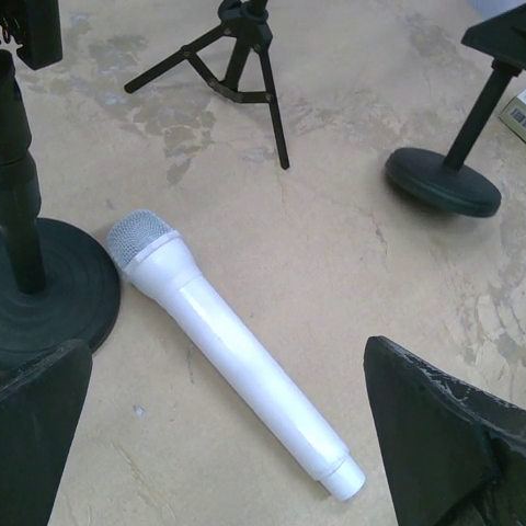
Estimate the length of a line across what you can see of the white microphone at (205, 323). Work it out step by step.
Real size ≈ 22.8 cm
Edge pixels: (123, 219), (345, 499)
Apparent size = √((345 − 123)² + (499 − 219)²) = 357 px
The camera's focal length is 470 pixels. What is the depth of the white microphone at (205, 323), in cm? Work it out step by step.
Distance from the camera = focal length × real size / apparent size = 470 × 22.8 / 357 = 30.0 cm
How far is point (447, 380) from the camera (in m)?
0.109
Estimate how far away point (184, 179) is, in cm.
39.1
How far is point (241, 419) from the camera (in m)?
0.318
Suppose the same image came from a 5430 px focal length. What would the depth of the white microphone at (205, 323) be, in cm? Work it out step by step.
Distance from the camera = focal length × real size / apparent size = 5430 × 22.8 / 357 = 346.8 cm
